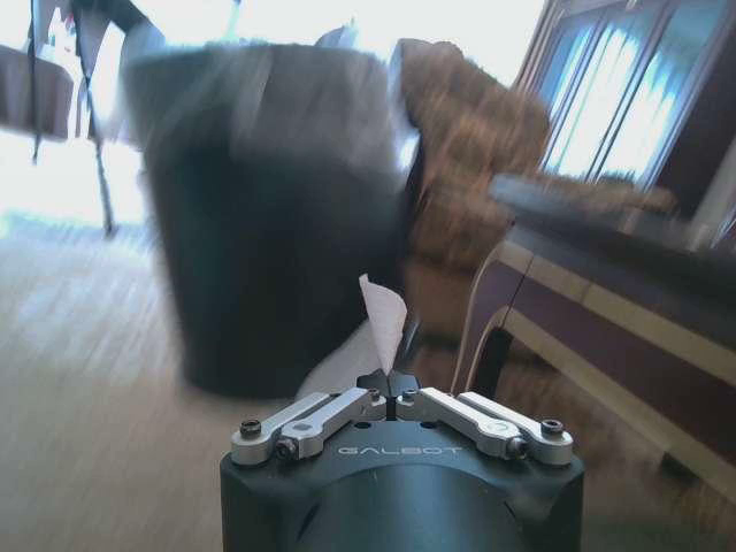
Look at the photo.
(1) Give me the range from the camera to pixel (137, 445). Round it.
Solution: Depth: 0.65 m.
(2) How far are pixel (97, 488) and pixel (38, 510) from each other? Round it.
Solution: About 0.06 m apart.
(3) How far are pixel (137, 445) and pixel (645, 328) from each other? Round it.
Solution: ~0.67 m
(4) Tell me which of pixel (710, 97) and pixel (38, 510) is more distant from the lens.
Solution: Pixel (710, 97) is the farther one.
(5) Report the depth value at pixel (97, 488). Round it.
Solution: About 0.56 m from the camera.
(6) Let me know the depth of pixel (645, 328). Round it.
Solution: Roughly 0.42 m from the viewpoint.
